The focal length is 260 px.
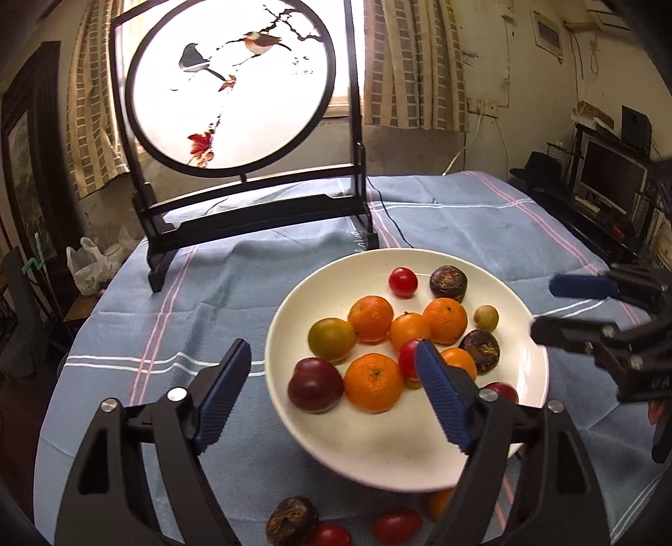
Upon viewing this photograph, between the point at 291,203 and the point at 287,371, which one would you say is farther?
the point at 291,203

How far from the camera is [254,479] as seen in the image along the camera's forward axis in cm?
14.1

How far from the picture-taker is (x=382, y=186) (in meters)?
0.547

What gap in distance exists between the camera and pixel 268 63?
0.808ft

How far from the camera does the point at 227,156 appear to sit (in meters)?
0.310

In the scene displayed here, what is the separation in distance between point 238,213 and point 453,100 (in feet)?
2.878

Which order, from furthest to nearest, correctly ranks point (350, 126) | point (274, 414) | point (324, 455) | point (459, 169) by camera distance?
point (459, 169), point (350, 126), point (274, 414), point (324, 455)

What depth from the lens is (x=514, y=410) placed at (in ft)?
0.202

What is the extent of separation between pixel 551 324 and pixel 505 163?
4.320ft

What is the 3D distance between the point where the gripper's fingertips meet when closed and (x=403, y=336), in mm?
91

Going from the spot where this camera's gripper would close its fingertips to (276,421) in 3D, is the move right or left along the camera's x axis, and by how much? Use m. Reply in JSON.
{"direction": "left", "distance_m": 0.045}

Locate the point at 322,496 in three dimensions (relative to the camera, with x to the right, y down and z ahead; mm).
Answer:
(-7, 155, 133)

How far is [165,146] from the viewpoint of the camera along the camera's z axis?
0.881ft

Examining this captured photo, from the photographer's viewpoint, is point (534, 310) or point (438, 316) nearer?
point (438, 316)

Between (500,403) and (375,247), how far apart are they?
12.25 inches

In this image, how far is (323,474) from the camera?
0.481ft

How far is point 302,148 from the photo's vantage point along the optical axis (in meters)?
0.946

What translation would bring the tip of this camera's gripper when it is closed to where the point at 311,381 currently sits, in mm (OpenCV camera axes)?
(-14, 37, 36)

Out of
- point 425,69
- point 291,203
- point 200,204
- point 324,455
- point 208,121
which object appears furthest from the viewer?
point 425,69

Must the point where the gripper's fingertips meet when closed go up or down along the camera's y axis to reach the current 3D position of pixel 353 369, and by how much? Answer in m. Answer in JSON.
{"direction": "down", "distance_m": 0.031}

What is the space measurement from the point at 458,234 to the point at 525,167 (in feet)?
3.234

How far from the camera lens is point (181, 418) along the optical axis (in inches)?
2.44

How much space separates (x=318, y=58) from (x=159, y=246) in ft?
1.229

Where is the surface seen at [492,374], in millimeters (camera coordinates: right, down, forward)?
(145, 88, 189)

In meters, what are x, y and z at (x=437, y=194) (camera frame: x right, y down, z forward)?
(0.230, -0.178, 0.511)

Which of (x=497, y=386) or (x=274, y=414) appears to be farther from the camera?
(x=274, y=414)

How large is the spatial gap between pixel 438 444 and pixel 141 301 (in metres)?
0.402
